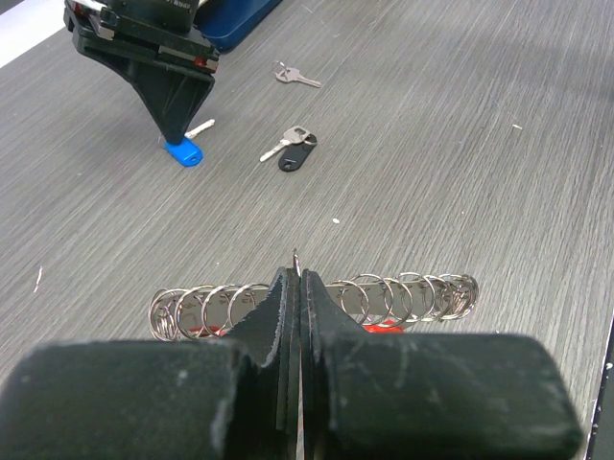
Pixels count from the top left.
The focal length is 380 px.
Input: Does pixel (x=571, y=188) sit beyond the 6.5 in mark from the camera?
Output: Yes
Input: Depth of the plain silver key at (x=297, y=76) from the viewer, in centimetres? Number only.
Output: 40.1
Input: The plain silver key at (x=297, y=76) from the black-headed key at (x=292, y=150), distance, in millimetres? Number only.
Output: 113
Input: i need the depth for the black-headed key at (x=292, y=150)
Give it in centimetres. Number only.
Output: 33.8
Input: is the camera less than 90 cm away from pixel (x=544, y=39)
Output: Yes
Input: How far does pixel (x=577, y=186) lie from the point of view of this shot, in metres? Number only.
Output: 0.286
